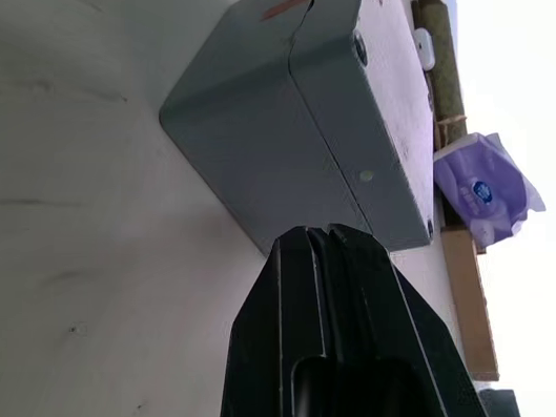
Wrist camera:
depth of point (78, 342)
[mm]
73
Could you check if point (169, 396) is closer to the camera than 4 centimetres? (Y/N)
N
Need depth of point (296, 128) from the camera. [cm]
10
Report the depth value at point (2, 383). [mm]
60
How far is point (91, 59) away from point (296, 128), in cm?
5
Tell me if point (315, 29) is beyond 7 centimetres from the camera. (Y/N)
Y
